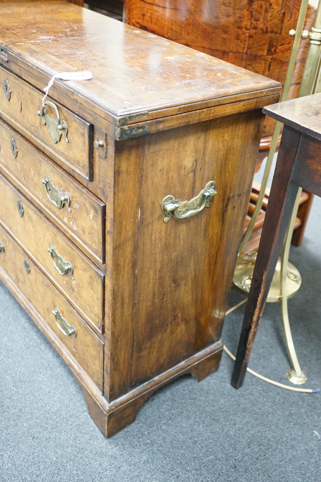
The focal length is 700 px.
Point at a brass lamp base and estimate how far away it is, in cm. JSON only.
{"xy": [276, 282], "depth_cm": 216.6}
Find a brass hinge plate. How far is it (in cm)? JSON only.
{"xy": [130, 131], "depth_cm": 130.0}
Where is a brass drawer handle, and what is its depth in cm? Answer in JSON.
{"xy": [188, 205], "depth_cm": 152.4}
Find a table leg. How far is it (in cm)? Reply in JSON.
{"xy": [267, 247], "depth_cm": 163.3}
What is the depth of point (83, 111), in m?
1.357
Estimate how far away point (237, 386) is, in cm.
189.2
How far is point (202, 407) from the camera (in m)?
1.844
